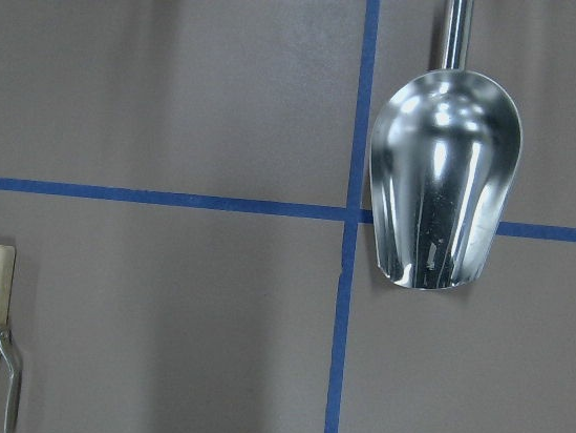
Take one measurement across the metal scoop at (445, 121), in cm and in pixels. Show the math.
True span ~ 17.8 cm
Opposite edges: (445, 24), (445, 287)
Apparent span = 287 - 24 = 263 px
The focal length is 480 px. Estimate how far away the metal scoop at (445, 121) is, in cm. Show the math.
Distance = focal length * true span / apparent span = 480 * 17.8 / 263 = 32.5 cm
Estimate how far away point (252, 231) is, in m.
0.371
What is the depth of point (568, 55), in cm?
35.4
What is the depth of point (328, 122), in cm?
36.9
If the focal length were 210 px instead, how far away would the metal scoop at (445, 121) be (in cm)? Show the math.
Distance = focal length * true span / apparent span = 210 * 17.8 / 263 = 14.2 cm
